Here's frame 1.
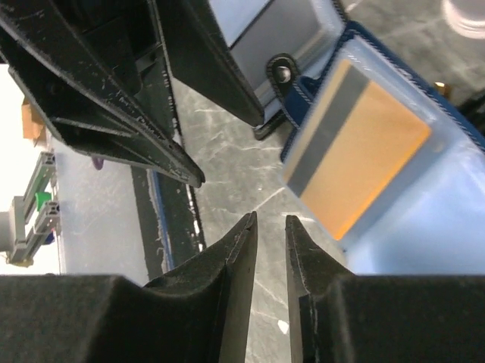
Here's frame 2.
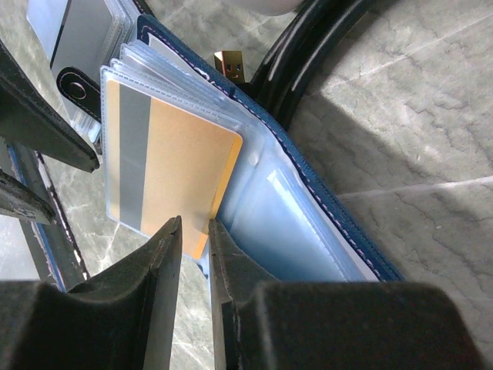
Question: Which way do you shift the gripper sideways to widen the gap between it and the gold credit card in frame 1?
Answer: left

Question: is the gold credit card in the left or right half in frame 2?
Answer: left

